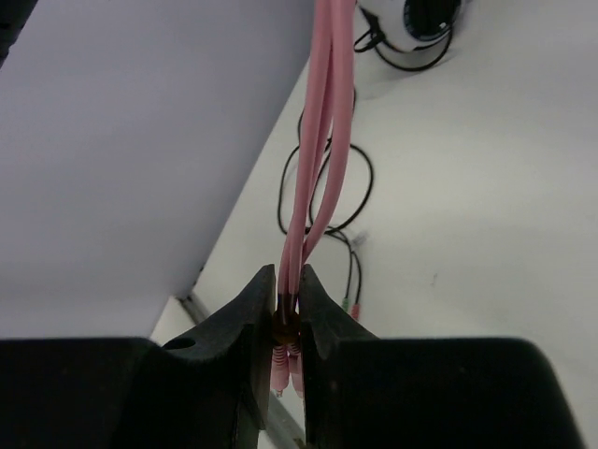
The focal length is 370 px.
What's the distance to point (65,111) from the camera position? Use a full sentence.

Along the camera's viewing axis, point (65,111) is 22.2 in out.

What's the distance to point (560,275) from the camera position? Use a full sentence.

Along the camera's viewing axis, point (560,275) is 9.7 in out.

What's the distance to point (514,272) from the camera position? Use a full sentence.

Along the camera's viewing axis, point (514,272) is 10.6 in out.

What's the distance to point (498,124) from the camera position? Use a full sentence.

Along the camera's viewing axis, point (498,124) is 12.9 in out.

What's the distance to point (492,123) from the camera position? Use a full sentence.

Along the camera's viewing axis, point (492,123) is 13.1 in out.

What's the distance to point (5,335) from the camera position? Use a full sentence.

Along the camera's viewing axis, point (5,335) is 23.0 in out.

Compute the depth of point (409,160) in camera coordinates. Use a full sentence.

Point (409,160) appears at a camera distance of 15.4 in.

